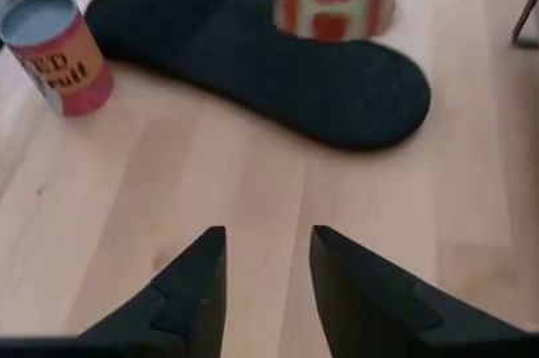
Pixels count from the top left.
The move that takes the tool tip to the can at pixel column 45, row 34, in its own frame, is 15.3 cm left, 4.4 cm up and 24.7 cm forward.
